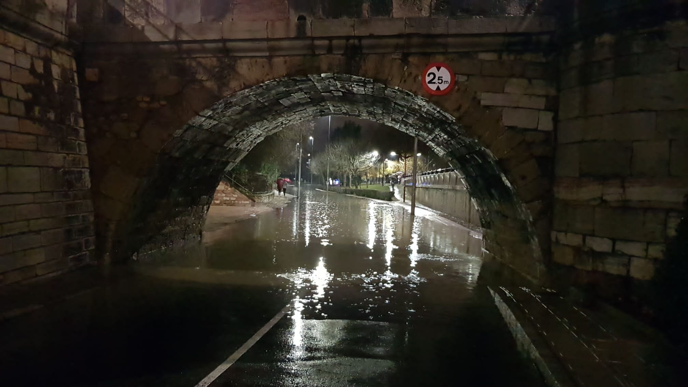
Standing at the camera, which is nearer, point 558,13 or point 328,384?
point 328,384

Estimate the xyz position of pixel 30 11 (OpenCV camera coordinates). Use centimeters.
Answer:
(-501, -291, 647)

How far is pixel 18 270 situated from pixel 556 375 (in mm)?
7603

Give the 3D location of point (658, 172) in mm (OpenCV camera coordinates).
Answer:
(4302, -287, 5543)

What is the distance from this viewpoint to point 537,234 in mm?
6797

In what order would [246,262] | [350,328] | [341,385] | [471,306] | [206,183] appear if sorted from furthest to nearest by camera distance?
[206,183] → [246,262] → [471,306] → [350,328] → [341,385]

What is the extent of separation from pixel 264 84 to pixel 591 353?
6457mm

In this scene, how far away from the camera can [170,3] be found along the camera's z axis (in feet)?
25.0

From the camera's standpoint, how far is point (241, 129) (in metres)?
10.1

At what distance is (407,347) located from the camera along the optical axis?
15.7ft

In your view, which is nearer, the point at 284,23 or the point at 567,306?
the point at 567,306

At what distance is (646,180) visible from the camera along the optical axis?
18.4 ft

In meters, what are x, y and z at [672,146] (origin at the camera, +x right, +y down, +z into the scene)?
(4.44, -0.63, 5.48)

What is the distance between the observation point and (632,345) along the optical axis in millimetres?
4551

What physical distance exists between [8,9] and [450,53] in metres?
6.97

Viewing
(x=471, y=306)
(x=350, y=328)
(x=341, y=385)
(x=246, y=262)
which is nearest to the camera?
(x=341, y=385)

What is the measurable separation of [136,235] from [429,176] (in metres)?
21.9

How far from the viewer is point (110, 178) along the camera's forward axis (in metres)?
7.86

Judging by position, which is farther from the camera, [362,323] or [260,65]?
[260,65]

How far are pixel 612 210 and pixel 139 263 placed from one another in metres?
8.98

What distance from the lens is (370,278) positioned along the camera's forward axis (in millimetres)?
8094

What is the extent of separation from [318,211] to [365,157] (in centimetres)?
2987

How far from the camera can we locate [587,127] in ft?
20.6
